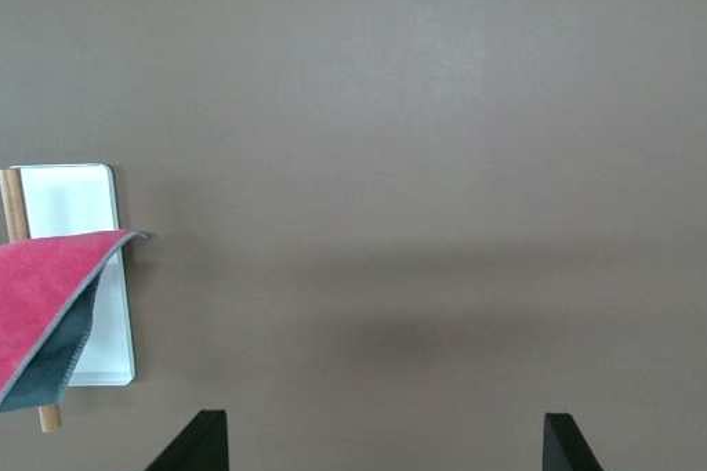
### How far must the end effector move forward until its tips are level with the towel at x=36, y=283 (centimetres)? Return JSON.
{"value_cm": 28.9}

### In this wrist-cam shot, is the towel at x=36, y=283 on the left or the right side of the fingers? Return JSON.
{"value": "left"}

